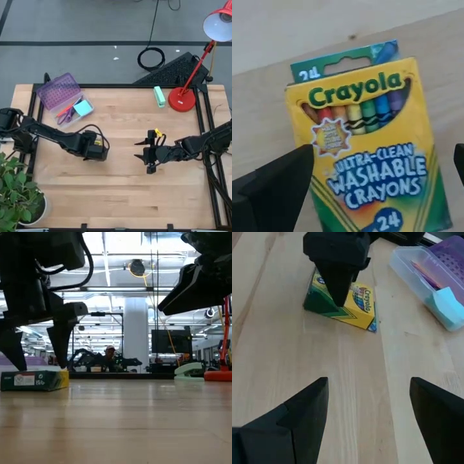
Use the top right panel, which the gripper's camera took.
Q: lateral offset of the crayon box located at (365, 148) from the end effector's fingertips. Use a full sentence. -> The side offset from the fingertips to the crayon box located at (365, 148) works out to 10 mm to the left.
